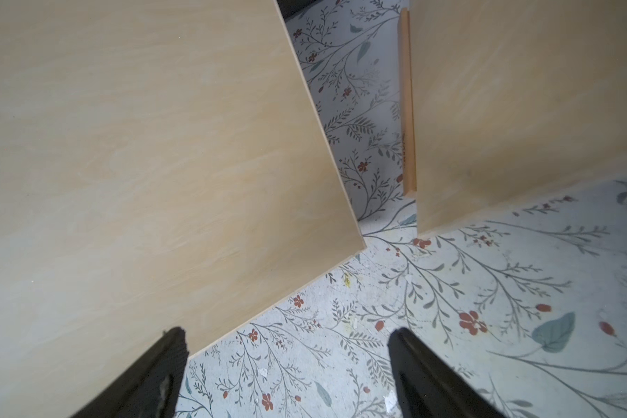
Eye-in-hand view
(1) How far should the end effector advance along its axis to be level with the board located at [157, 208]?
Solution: Approximately 6.8 centimeters.
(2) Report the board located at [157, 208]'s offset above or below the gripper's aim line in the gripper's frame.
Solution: Move the gripper 2.1 centimeters up.
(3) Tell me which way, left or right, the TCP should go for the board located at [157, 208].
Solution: Going by the photo, left.
